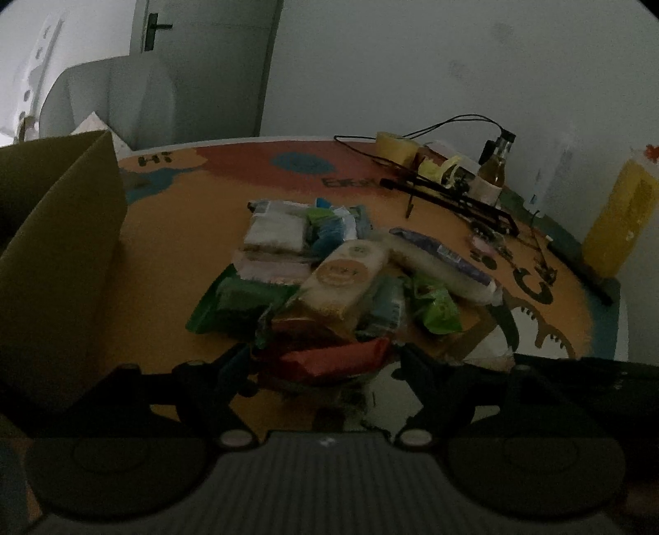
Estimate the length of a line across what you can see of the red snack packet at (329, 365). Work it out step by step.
Actual size ≈ 1.5 cm
Edge pixels: (327, 347), (332, 379)
Size in the image = √((332 − 327)² + (379 − 347)²) = 32 px
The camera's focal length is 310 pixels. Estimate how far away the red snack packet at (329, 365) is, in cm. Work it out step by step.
Distance = focal length × actual size ÷ size in the image = 310 × 1.5 ÷ 32 = 14.5 cm
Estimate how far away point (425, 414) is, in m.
0.070
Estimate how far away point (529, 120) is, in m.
0.589
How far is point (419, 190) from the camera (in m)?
0.446
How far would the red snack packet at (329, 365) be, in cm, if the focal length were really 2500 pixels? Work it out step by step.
Distance = focal length × actual size ÷ size in the image = 2500 × 1.5 ÷ 32 = 117.2 cm
